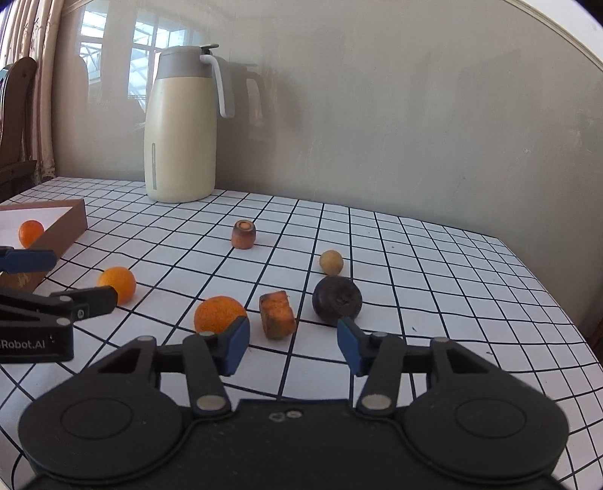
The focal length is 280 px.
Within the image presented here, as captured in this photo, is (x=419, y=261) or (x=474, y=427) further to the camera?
(x=419, y=261)

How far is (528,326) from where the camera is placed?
23.8cm

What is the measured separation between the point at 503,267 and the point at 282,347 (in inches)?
15.16

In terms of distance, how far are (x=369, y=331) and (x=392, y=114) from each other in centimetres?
40.1

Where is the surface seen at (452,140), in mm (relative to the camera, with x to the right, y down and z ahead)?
(296, -218, 440)

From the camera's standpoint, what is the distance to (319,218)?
17.52 inches

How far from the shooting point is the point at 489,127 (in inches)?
16.10

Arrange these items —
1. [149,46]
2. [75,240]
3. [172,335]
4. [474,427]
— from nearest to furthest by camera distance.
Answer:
[474,427] → [172,335] → [75,240] → [149,46]

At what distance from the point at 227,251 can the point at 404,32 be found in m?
0.49

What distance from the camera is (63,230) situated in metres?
0.27

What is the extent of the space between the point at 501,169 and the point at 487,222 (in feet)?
0.39

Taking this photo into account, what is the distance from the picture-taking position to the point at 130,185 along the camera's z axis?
519mm

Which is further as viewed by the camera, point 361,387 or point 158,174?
point 158,174

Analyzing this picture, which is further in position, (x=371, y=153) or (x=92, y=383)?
(x=371, y=153)

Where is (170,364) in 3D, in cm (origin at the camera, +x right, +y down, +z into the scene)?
(-4.1, 3.5, 8.1)

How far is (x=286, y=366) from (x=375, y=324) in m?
0.09

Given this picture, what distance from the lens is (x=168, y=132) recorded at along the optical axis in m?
0.38

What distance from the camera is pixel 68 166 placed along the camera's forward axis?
1.958 ft

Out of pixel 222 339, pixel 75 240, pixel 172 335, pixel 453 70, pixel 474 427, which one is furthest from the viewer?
pixel 453 70

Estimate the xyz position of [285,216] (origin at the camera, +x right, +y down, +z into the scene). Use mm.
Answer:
(-15, -63, 435)

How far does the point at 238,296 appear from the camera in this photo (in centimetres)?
25.3

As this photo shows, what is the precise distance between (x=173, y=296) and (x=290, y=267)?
12.8cm

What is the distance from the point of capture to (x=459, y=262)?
360mm
